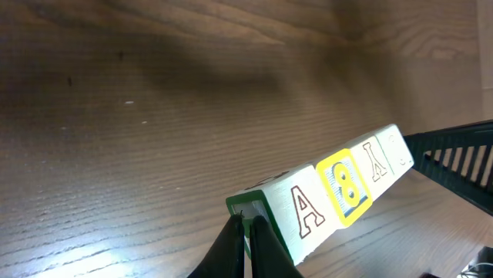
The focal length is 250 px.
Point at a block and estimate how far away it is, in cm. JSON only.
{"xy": [313, 198], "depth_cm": 10.1}
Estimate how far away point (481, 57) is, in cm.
63.0
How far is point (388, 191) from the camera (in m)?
0.382
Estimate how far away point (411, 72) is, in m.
0.424
